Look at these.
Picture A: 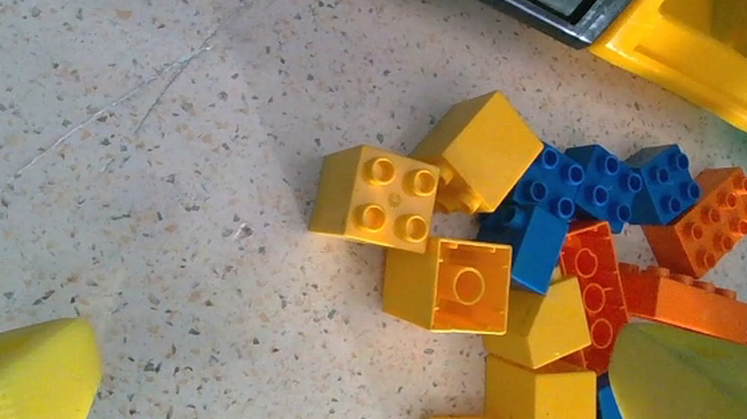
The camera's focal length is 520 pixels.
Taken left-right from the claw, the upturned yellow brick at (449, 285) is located three centimetres to the right.
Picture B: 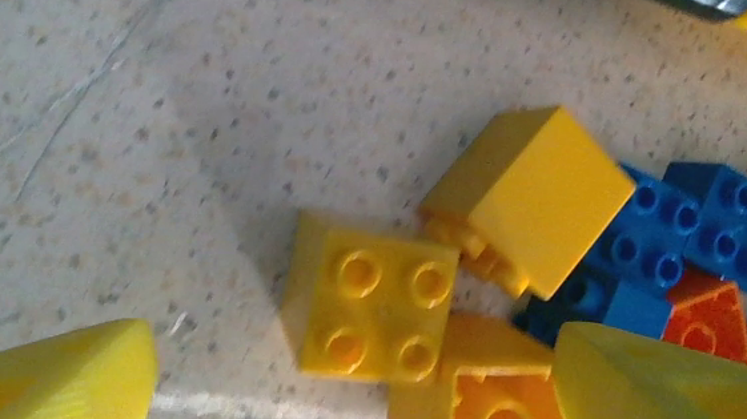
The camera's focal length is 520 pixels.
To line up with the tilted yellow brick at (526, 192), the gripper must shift right.
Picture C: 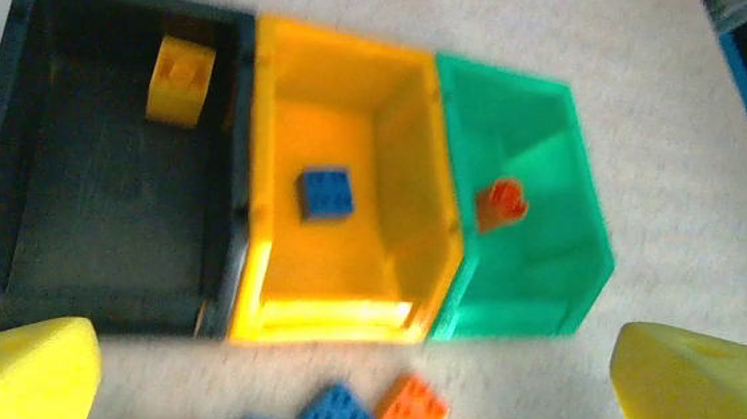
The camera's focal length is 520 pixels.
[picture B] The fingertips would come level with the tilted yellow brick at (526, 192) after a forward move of four centimetres.
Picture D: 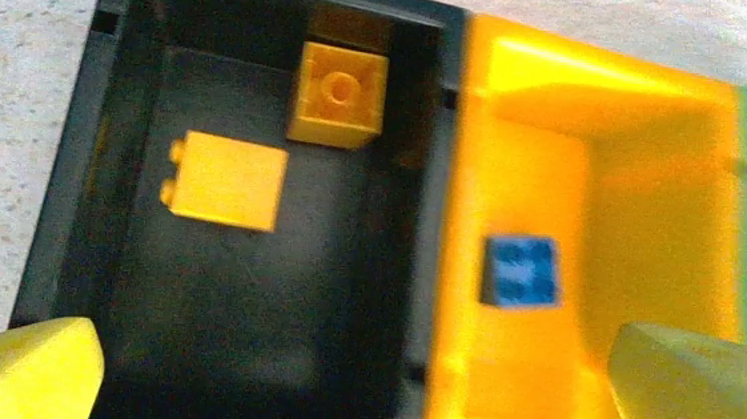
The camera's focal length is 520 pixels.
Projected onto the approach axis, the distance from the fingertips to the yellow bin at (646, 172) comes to fourteen centimetres.
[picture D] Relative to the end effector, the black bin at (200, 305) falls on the left.
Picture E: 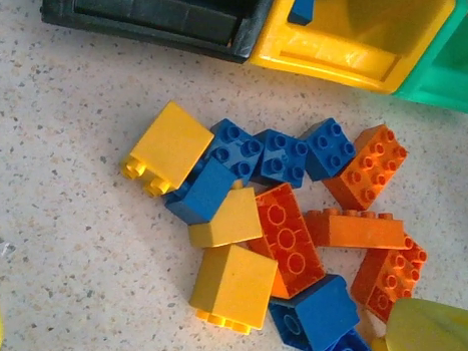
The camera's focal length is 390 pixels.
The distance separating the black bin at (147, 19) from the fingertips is seventeen centimetres.
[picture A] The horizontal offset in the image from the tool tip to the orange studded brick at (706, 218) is eighteen centimetres to the right.
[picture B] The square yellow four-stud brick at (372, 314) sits two centimetres from the gripper's fingertips.
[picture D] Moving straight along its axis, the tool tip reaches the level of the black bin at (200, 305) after ten centimetres.
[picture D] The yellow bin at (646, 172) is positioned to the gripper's right.
